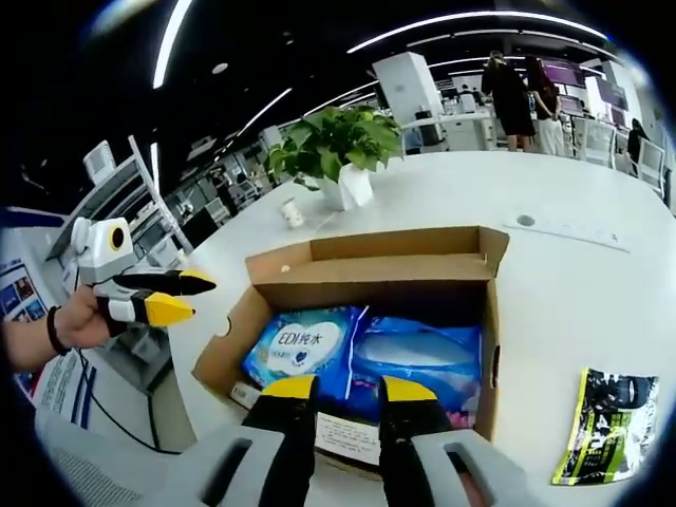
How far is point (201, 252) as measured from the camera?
104.6cm

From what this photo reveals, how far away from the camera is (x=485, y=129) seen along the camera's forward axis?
7.134 feet

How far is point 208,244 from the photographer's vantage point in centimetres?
111.7

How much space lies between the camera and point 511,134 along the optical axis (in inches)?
63.21

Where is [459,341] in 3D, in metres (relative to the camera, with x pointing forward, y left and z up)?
(0.155, -0.088, -0.055)

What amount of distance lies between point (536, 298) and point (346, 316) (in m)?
0.234

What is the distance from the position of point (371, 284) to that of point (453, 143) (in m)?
3.160

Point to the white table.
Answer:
(592, 280)

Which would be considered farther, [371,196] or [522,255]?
[371,196]

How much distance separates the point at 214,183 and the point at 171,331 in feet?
18.231

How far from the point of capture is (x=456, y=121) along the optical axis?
85.37 inches

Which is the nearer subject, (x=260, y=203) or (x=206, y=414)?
(x=206, y=414)

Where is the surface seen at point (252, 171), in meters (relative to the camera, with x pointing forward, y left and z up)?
(5.116, 2.505, 2.674)

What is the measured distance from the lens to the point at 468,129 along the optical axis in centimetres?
213.2

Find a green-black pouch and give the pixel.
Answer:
[618, 423]

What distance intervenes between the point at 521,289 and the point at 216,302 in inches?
24.69

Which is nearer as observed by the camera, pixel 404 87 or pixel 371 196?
pixel 371 196

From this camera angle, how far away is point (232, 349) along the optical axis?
0.832ft

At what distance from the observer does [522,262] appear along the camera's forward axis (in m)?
0.251
